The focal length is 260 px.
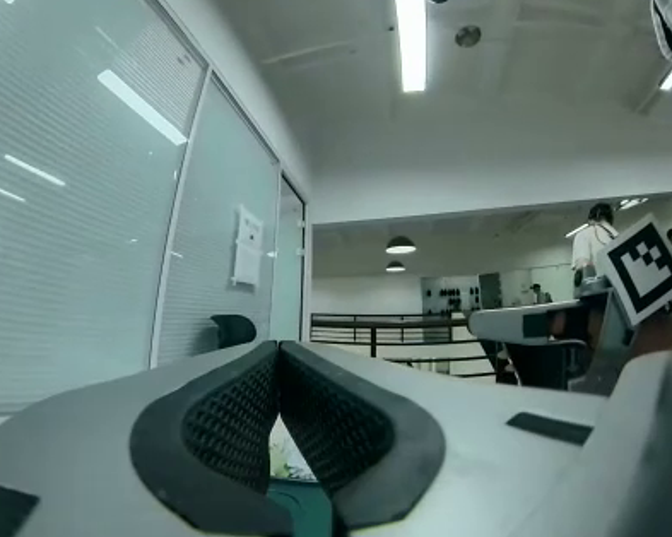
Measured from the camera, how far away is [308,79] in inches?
100.94

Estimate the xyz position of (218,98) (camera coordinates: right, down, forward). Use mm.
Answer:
(-674, -1011, 1210)

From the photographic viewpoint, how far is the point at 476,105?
3305 mm

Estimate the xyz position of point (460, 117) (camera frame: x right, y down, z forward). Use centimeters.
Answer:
(192.2, -209.5, 331.6)

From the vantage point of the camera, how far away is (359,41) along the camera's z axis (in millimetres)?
2126

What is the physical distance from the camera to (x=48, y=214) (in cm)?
43.4

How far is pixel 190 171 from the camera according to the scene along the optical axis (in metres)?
1.048

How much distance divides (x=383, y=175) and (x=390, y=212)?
0.547 m

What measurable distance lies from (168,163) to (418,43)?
6.443 ft

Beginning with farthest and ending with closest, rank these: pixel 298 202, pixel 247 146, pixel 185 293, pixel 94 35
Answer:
pixel 298 202, pixel 247 146, pixel 185 293, pixel 94 35

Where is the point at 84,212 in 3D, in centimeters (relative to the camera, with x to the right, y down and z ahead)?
(-76.7, -14.2, 55.0)

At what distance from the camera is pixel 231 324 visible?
1.254 m

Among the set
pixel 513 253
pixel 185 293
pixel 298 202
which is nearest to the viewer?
pixel 185 293

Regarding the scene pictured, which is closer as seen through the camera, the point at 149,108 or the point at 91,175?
the point at 91,175

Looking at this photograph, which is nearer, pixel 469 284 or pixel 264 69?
pixel 264 69

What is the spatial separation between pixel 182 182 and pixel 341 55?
2486mm

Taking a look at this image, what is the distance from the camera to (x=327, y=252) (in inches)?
268.61

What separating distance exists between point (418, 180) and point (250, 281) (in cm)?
259.6

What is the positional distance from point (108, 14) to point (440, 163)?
11.928 ft

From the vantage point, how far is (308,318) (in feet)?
10.451

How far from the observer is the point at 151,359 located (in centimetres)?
85.0

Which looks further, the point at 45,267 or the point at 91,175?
the point at 91,175

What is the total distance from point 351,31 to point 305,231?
2378 mm
